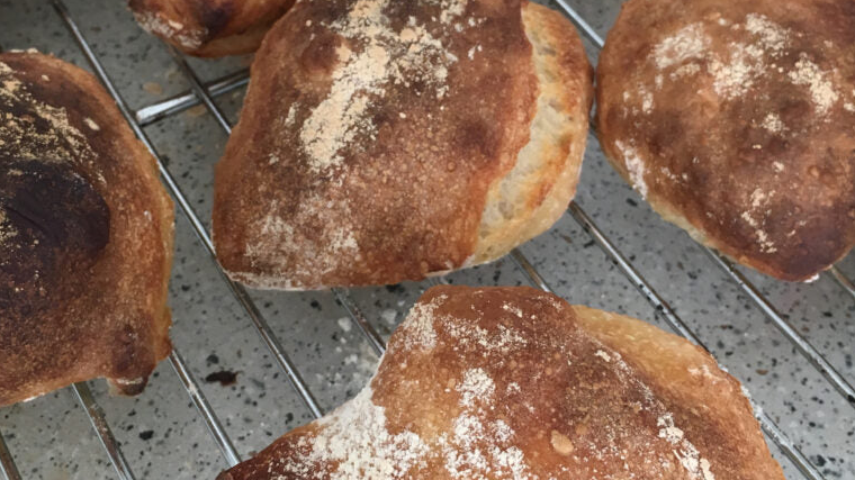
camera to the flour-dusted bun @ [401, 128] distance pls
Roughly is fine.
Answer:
Somewhere near 36 cm.
